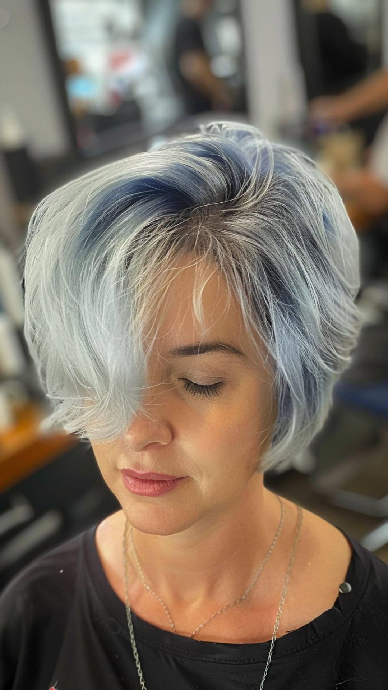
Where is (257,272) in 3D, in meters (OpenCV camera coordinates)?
(0.06, -0.06, 0.54)

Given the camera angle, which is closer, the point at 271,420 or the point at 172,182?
the point at 172,182

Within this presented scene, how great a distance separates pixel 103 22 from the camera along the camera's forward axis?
1.90 meters

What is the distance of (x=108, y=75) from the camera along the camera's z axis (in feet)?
6.39

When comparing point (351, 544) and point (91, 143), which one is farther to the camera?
point (91, 143)

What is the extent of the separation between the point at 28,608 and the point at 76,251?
0.46m

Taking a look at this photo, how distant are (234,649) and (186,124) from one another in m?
2.08

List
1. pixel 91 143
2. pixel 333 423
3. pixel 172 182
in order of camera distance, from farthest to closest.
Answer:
pixel 333 423 → pixel 91 143 → pixel 172 182

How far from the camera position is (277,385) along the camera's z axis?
60 cm

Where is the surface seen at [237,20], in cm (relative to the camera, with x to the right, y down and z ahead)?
(18, -135, 249)

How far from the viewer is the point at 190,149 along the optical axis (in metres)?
0.57

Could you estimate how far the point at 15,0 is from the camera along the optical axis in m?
1.67

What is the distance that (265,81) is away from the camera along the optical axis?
277 cm

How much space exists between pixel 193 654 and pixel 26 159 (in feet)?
4.94

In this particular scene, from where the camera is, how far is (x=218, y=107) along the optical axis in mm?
2492

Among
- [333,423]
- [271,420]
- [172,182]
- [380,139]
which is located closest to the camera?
[172,182]

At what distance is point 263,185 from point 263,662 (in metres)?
0.48

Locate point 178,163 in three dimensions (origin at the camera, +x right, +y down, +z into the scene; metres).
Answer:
(-0.01, -0.16, 0.54)

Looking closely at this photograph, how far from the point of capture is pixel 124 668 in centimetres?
67

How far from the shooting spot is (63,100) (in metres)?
1.85

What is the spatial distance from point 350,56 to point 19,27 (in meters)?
1.88

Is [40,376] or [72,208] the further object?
[40,376]

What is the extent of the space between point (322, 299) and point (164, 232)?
0.55ft
